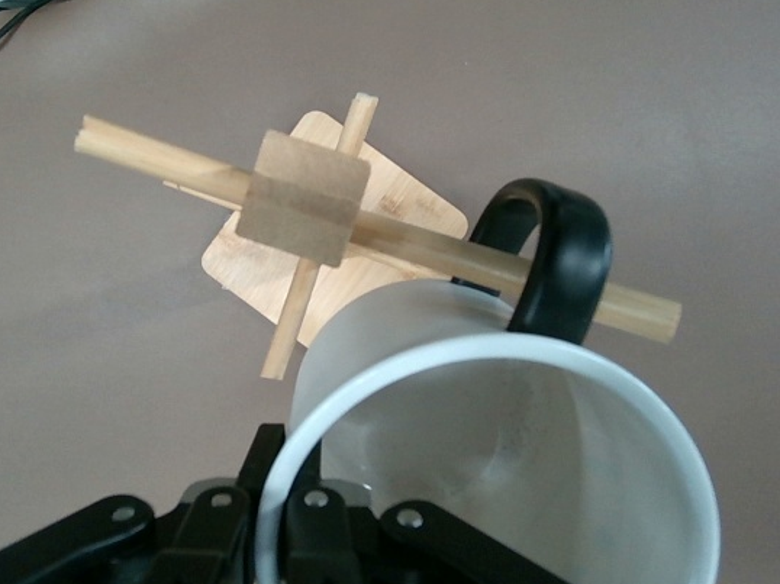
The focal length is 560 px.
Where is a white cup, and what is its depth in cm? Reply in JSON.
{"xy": [527, 435], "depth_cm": 17.3}
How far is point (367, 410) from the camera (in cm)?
19.3
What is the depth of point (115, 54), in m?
0.471
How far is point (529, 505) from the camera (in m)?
0.166
